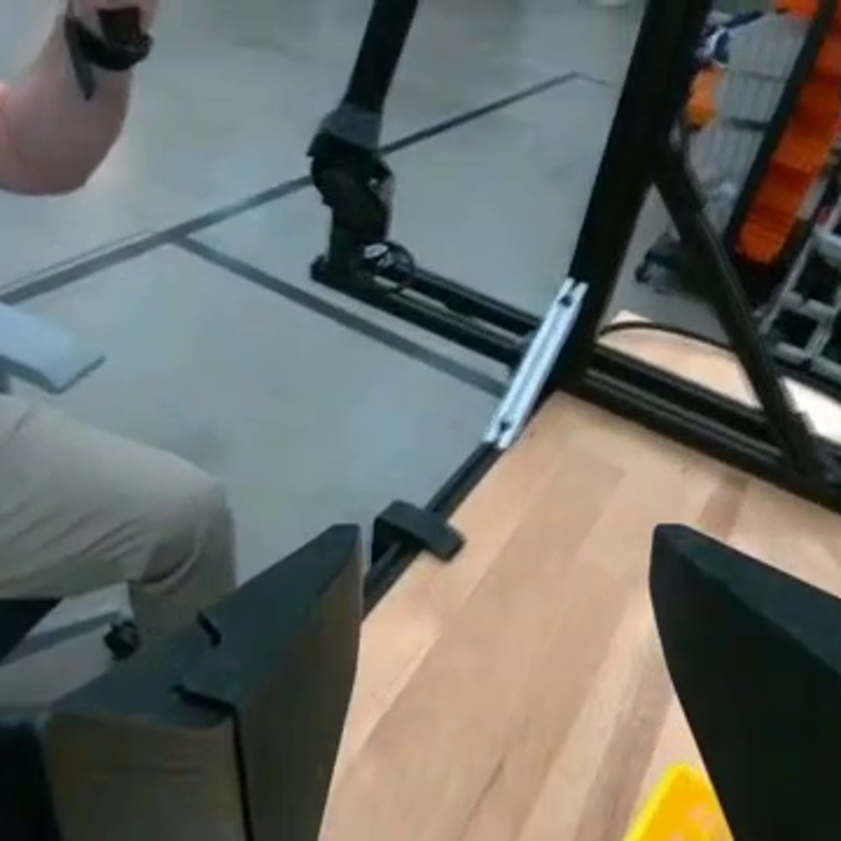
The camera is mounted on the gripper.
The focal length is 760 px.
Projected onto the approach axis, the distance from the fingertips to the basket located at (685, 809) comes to 0.18 meters.
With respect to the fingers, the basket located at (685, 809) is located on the right.
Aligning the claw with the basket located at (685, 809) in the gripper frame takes 0.11 meters to the right and 0.25 meters down.
